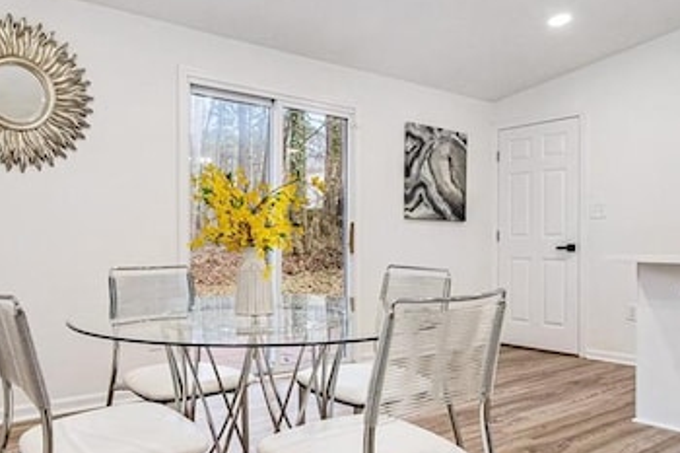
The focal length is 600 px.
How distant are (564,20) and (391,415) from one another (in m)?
4.09

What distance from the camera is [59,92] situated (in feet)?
10.7

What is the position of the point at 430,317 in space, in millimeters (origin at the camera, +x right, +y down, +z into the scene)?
(198, 210, 1385)

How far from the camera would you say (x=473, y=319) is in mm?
1468

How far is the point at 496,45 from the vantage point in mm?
4937

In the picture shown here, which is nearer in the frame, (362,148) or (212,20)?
(212,20)

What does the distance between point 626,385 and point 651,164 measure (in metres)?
1.84

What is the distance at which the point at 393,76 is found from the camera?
5.21 m

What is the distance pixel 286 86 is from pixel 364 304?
70.2 inches

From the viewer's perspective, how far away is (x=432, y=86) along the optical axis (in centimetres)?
556

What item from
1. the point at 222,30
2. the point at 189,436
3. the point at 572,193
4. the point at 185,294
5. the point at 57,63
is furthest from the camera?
the point at 572,193

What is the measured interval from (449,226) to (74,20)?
3.65 m

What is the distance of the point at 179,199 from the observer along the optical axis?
3790 mm

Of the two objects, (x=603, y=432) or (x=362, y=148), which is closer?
(x=603, y=432)

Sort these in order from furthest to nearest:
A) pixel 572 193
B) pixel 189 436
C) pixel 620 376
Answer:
pixel 572 193 → pixel 620 376 → pixel 189 436

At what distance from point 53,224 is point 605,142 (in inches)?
175

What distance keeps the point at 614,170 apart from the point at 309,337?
174 inches

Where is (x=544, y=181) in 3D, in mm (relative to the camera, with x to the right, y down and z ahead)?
(1831, -383, 5847)

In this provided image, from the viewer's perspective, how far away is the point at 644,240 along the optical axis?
520 cm

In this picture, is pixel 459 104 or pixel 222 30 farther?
pixel 459 104

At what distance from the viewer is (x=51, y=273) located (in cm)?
321

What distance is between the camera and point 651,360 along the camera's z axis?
355cm

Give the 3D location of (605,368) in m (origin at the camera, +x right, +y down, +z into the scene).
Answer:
(2.07, 1.14, 5.01)
